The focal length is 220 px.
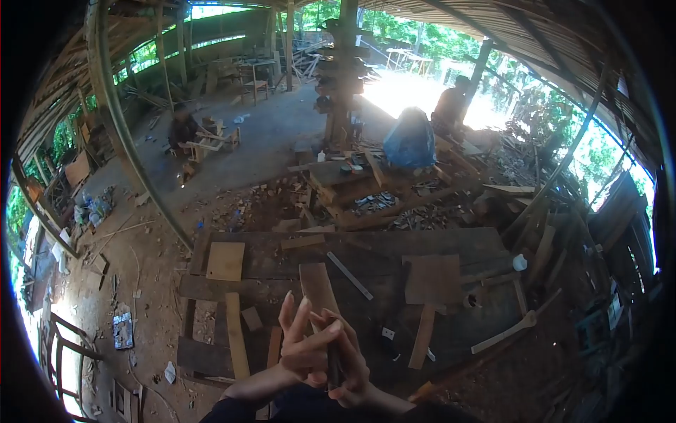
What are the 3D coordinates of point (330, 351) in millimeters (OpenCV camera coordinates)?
(-10, 163, 232)

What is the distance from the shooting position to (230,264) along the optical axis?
959 millimetres

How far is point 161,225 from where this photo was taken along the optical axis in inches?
69.95

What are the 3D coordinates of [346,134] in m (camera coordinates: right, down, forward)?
(0.097, -1.087, 2.638)

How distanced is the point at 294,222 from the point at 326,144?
1379mm

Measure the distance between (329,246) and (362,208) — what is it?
115.2cm

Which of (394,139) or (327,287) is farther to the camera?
(394,139)

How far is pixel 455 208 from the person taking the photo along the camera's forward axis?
7.882 ft

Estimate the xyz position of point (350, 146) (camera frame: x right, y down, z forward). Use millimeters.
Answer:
(149, -931, 2678)

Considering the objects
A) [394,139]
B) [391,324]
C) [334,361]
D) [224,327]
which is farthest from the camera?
[394,139]

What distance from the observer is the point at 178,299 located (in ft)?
4.52

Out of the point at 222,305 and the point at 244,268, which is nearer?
the point at 222,305

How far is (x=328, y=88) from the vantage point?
2.38m

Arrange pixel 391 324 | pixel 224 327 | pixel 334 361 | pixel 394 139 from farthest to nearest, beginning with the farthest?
pixel 394 139
pixel 391 324
pixel 224 327
pixel 334 361

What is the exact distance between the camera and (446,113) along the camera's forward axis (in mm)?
2005

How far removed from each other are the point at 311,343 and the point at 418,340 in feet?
2.85

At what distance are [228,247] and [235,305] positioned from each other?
32.3 cm

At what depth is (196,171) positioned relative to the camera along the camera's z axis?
92.35 inches

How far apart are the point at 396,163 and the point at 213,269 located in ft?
4.18

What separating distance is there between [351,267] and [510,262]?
3.855 feet

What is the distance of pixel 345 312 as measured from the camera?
0.91 metres

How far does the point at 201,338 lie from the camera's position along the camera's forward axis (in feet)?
4.02
